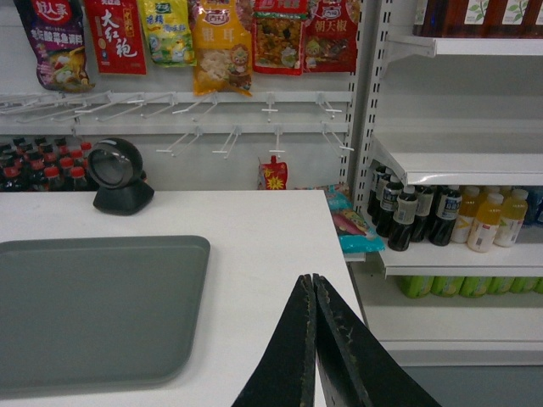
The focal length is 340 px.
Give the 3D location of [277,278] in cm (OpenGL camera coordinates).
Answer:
(-0.3, -9.9, -49.0)

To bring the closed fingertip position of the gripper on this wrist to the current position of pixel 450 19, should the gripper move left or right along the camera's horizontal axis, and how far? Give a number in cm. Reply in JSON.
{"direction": "right", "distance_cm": 37.8}

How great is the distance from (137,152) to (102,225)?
0.487ft

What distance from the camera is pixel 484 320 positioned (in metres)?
1.086

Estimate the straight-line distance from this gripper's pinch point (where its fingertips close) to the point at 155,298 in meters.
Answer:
0.398

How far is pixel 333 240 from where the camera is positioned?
579 mm

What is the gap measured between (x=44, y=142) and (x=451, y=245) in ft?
4.396

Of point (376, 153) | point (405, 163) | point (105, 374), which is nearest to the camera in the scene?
point (105, 374)

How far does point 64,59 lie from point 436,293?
135.8cm

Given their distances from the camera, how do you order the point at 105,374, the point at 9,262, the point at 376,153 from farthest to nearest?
1. the point at 376,153
2. the point at 9,262
3. the point at 105,374

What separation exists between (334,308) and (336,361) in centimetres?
1.3

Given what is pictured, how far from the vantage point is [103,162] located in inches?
24.06

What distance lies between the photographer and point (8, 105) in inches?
40.72

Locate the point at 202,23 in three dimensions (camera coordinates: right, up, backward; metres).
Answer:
(-0.207, 0.504, -0.912)

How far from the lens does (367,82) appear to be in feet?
3.514

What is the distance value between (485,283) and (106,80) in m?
1.379

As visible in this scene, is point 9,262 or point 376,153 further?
point 376,153

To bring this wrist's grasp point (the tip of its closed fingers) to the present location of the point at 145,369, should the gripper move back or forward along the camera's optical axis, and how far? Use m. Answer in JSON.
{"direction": "forward", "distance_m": 0.258}

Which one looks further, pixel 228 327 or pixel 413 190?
pixel 413 190

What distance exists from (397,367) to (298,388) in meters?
0.021

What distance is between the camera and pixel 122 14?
0.903 metres

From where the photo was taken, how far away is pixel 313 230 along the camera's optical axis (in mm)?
604

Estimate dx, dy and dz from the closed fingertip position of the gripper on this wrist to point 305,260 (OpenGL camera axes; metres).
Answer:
(0.032, -0.056, -0.426)

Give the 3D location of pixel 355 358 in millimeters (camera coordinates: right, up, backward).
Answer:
(15, -30, -69)

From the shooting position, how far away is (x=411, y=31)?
994 mm

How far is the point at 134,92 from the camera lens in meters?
1.041

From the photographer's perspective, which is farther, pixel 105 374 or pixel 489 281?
pixel 489 281
